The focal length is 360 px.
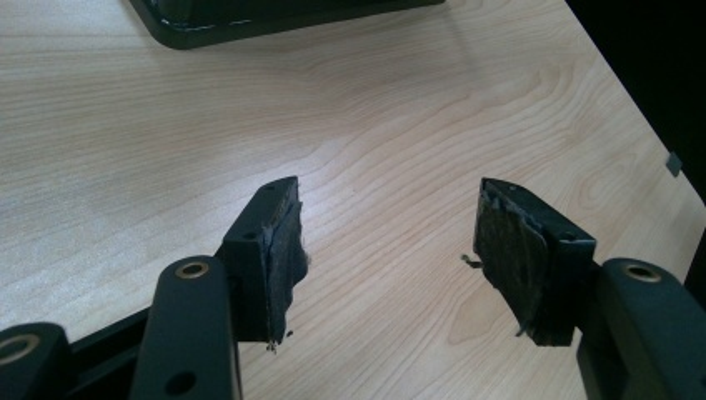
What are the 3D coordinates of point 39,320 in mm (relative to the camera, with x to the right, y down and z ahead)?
(-105, 40, 120)

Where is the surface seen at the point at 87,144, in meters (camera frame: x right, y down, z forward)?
(-0.109, -0.023, 0.147)

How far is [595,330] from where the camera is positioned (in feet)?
0.23

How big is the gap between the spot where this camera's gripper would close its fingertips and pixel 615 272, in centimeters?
6.1

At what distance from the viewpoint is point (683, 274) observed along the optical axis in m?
0.37

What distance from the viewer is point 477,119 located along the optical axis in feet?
0.95

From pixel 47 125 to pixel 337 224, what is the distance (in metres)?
0.13

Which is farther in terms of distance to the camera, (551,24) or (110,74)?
(551,24)

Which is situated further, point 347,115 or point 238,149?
point 347,115

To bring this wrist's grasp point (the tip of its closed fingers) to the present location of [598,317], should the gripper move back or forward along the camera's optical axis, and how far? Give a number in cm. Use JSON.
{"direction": "back", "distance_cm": 4.5}

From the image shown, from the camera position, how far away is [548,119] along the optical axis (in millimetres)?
349

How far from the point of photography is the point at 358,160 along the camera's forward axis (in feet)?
0.70

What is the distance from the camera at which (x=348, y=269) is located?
7.23 inches

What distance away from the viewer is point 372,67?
250mm

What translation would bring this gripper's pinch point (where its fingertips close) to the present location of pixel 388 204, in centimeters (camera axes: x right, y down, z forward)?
(1.1, -0.5, 9.8)

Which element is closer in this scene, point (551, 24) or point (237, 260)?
point (237, 260)

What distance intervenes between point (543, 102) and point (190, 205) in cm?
34.2

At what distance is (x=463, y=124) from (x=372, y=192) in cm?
11.5

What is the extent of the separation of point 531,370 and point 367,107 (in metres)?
0.19

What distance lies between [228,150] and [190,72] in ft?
0.15

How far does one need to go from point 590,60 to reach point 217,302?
559 mm

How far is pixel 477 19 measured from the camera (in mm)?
354

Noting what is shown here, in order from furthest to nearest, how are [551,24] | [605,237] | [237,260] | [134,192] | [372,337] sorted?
[551,24] → [605,237] → [372,337] → [134,192] → [237,260]

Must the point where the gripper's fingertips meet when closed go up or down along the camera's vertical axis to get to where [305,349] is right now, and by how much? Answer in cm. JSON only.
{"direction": "down", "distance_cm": 5.8}

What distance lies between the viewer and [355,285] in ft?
0.60

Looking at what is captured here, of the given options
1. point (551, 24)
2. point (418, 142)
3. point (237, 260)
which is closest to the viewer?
point (237, 260)

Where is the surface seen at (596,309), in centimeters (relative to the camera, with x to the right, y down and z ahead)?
(4.7, 2.1, 6.9)
